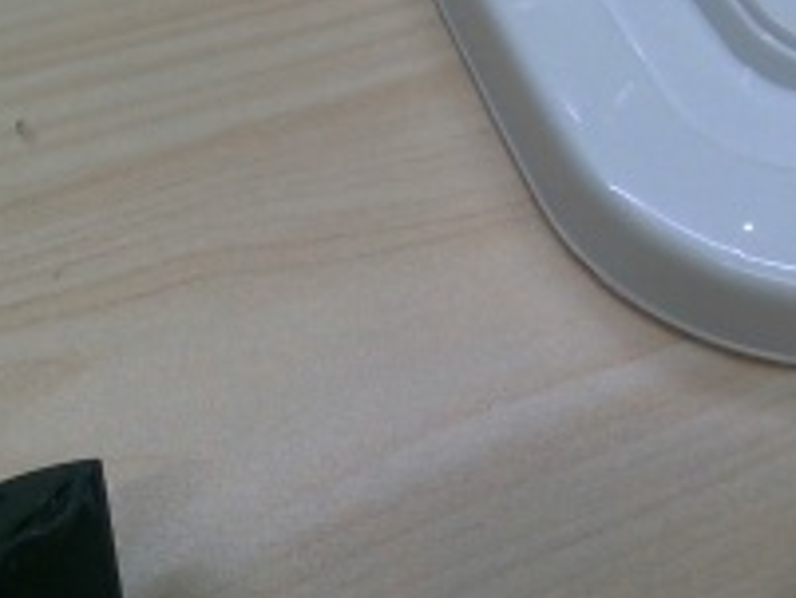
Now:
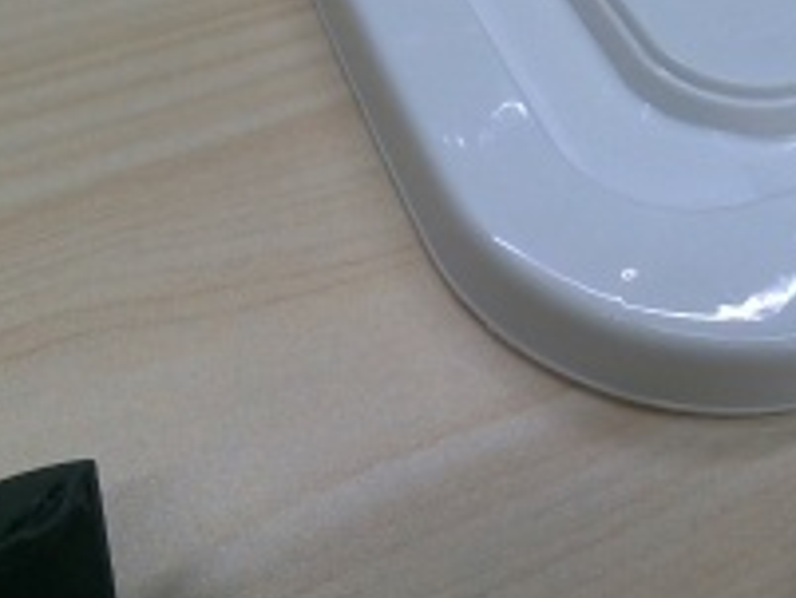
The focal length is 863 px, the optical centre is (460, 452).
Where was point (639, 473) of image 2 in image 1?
[749, 421]
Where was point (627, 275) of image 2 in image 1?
[746, 228]
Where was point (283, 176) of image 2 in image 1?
[395, 133]
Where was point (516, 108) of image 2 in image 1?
[631, 68]
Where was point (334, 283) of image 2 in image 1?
[448, 234]
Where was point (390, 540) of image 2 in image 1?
[509, 477]
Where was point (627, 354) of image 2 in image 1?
[743, 305]
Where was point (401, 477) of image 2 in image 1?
[519, 418]
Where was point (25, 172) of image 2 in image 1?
[146, 123]
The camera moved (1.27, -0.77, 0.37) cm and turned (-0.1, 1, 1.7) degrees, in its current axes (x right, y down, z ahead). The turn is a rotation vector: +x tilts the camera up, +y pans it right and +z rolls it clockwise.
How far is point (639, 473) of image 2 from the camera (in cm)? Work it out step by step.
Match in image 1: (749, 421)
Lens distortion: small
Corrected for the turn = (749, 421) rotated by (0.1, -1, -1.7) degrees = (731, 411)
Shift in x = 731 - 639 = 92 px
Pixels from centre = 731 - 460 = 271 px
Depth = (focal length · move right - pixels from centre · move ahead) / shift = (863 · 1.27 - 271 · 0.37) / 92 = (1096.01 - 100.27) / 92 = 995.74 / 92 = 10.8 cm
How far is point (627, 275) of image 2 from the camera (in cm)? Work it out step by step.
Match in image 1: (746, 228)
Lens distortion: small
Corrected for the turn = (746, 228) rotated by (0.1, -1, -1.7) degrees = (723, 220)
Shift in x = 723 - 627 = 96 px
Pixels from centre = 723 - 460 = 263 px
Depth = (focal length · move right - pixels from centre · move ahead) / shift = (863 · 1.27 - 263 · 0.37) / 96 = (1096.01 - 97.31) / 96 = 998.7 / 96 = 10.4 cm
